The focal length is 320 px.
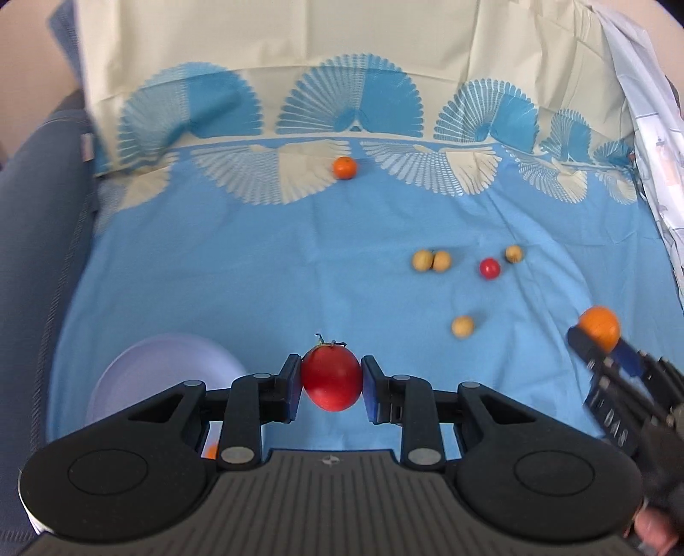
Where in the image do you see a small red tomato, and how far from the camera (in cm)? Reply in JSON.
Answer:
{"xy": [490, 268], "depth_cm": 37.7}

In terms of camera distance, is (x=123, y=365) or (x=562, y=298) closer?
(x=123, y=365)

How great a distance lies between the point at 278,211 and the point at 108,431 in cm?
39.4

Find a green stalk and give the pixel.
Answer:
[333,343]

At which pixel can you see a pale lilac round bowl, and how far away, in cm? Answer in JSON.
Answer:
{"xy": [167, 377], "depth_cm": 28.7}

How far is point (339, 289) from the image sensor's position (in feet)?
1.211

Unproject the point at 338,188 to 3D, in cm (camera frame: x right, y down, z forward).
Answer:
(0.8, -14.5, 45.7)

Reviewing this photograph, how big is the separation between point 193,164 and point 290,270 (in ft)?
0.798

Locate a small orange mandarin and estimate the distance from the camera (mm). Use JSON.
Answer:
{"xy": [344, 168], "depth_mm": 456}

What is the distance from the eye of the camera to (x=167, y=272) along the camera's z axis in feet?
1.184

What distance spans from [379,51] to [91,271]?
0.551 m

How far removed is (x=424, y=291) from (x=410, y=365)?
3.78 inches

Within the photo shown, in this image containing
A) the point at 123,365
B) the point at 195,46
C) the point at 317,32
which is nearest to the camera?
the point at 123,365

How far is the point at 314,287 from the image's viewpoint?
1.211 feet

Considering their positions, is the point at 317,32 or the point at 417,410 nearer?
the point at 417,410

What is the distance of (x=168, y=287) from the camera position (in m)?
0.351

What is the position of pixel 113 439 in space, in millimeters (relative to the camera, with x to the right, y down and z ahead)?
(-52, 36, 55)

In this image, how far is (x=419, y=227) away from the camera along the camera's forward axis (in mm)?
428

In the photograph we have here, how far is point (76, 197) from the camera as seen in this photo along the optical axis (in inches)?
14.05

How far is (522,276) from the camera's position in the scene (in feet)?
1.295

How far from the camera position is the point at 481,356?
1.078 feet

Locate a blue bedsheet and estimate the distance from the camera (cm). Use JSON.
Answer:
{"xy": [265, 274], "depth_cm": 37.2}

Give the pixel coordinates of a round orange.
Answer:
(599,327)
